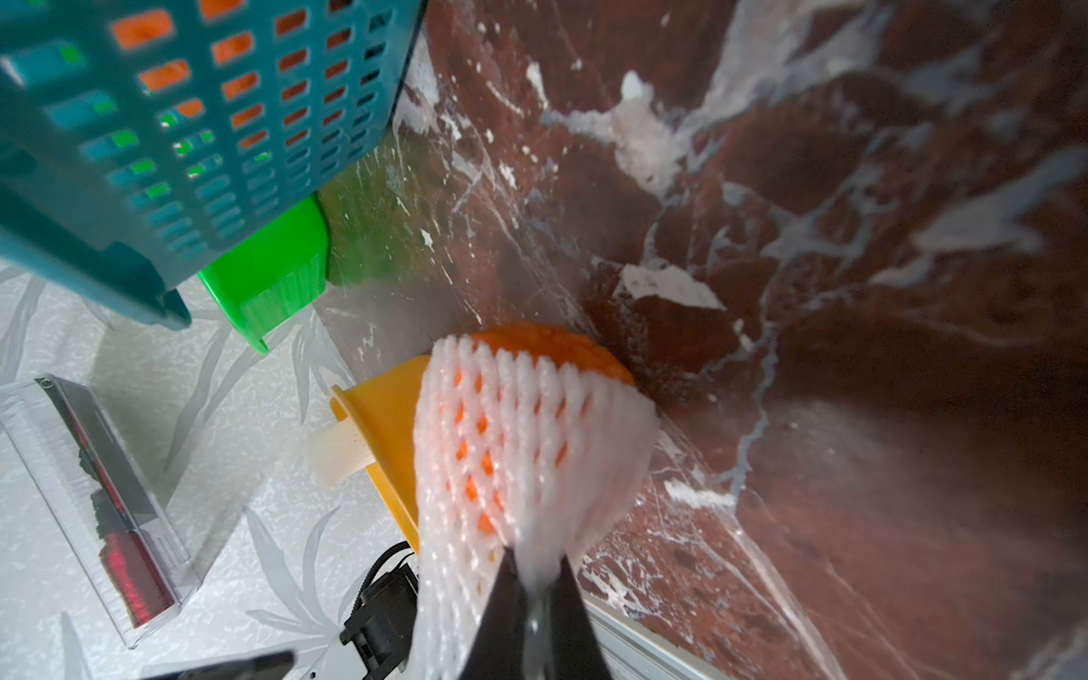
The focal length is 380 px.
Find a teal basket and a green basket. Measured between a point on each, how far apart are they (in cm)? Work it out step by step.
Teal basket: pixel (183, 114), depth ≈ 8.0 cm
Green basket: pixel (266, 279), depth ≈ 30.2 cm
Offset in the image plane ≈ 13.6 cm
Depth offset = 30.2 − 8.0 = 22.2 cm
Distance = √(offset in the image plane² + depth offset²) = √(13.6² + 22.2²) = 26.0 cm
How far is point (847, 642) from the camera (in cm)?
10.3
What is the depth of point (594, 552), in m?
0.208
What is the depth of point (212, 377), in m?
0.659
